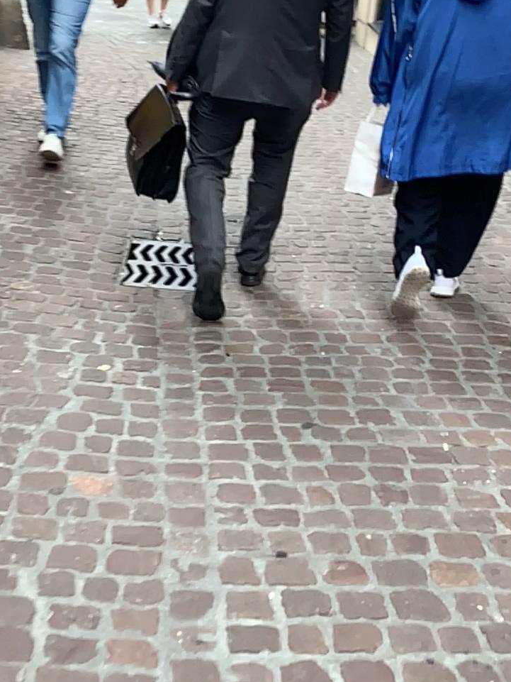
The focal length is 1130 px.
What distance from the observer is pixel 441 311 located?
13.2 ft

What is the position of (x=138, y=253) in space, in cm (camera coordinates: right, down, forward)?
(-43, -32, 417)

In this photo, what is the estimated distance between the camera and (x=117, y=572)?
2382 millimetres

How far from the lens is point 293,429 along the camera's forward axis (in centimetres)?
310

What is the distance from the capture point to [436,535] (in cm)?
262

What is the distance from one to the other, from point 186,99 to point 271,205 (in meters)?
0.51

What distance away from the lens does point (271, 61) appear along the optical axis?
3585 millimetres

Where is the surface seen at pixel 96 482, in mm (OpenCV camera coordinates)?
(-377, 332, 2720)

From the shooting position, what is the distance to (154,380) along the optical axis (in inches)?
130

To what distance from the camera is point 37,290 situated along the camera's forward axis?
152 inches

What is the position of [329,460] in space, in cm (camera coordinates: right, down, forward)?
(19, 31, 294)

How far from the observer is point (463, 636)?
7.45 feet

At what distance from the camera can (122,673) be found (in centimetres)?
209
